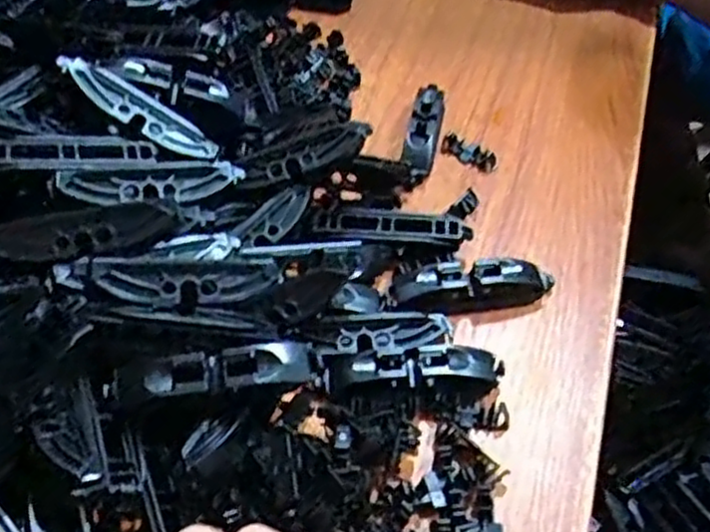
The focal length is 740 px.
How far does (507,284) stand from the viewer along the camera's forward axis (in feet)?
1.142

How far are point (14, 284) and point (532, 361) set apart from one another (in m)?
0.223

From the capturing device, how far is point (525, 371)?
13.31 inches

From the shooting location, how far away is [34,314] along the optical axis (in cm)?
28.3

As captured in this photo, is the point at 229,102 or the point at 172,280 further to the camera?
the point at 229,102

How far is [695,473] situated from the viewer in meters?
0.616

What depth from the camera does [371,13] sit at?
1.771 feet

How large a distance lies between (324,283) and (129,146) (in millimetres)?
110

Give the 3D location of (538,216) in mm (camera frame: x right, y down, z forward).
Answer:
(100, -27, 400)

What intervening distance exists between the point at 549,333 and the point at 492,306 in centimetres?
3.0

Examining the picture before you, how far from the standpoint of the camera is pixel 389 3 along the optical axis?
549 millimetres

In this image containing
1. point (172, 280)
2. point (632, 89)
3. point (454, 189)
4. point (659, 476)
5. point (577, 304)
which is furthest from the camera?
point (659, 476)

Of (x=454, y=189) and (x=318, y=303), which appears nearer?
(x=318, y=303)

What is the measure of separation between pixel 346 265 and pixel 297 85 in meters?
0.161

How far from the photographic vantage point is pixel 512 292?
351mm

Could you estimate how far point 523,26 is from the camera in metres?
0.524

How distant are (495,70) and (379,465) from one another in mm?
291

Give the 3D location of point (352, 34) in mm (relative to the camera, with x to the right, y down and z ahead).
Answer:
(-2, -162, 518)

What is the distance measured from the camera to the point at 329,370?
12.76 inches

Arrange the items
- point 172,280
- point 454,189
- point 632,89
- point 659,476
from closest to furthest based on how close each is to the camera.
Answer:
1. point 172,280
2. point 454,189
3. point 632,89
4. point 659,476

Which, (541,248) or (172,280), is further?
(541,248)

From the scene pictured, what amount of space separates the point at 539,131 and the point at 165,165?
22.8cm

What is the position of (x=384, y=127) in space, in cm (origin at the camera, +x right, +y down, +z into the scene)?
(1.9, -8.7, 46.4)
